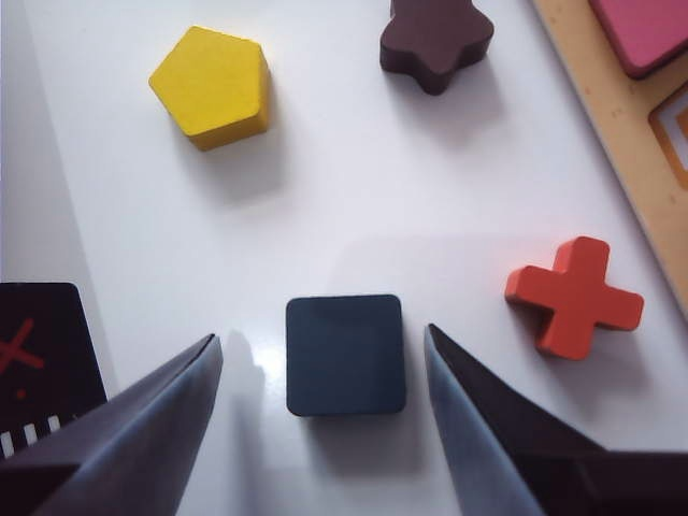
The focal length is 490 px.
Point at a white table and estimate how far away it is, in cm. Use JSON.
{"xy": [355, 194], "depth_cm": 15.5}
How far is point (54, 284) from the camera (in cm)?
20.3
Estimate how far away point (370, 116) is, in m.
0.157
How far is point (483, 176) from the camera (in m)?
0.154
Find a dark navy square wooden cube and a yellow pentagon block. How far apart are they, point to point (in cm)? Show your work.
Dark navy square wooden cube: pixel (344, 353), depth ≈ 13.6 cm
Yellow pentagon block: pixel (212, 85), depth ≈ 14.7 cm
Offset across the image ≈ 8.8 cm
Depth offset = 14.7 - 13.6 = 1.1 cm
Distance = √(offset across the image² + depth offset²) = √(8.8² + 1.1²) = 8.9 cm
